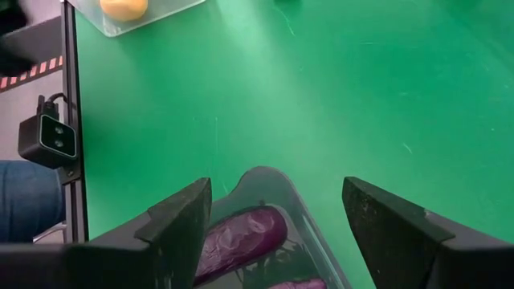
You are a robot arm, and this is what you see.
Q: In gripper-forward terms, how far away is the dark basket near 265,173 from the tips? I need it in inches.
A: About 2.9 inches along the axis.
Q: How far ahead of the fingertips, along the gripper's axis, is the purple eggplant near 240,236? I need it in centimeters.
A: 8.7 centimeters forward.
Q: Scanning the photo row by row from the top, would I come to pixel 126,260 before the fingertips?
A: No.
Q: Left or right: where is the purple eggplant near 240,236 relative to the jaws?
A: left
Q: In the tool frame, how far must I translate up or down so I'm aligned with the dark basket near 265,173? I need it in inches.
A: It's 1.2 inches down.
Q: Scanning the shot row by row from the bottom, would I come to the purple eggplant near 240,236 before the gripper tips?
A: Yes.
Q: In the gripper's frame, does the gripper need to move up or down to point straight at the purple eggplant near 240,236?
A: It's down in the gripper's frame.
